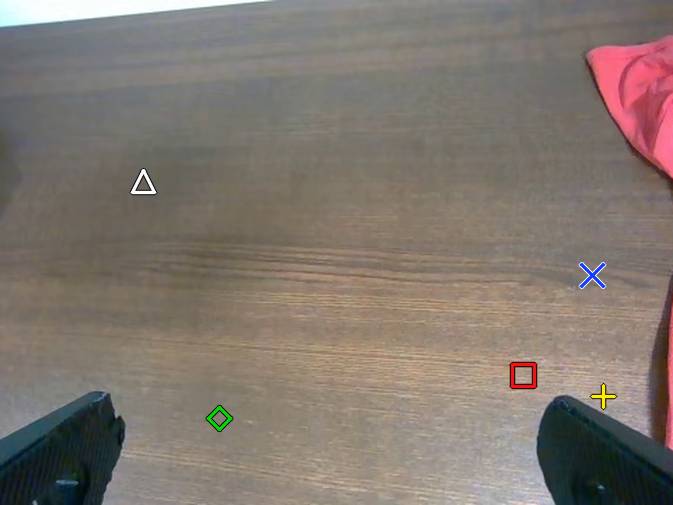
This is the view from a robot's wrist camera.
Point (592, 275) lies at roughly 40 centimeters from the camera.
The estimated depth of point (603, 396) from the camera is 36 centimeters.
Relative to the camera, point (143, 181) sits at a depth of 52 centimeters.
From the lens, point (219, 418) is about 40 centimeters away.
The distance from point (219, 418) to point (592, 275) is 35 centimeters.
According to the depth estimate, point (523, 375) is 38 centimeters from the camera.
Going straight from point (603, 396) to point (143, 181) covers 51 centimeters.
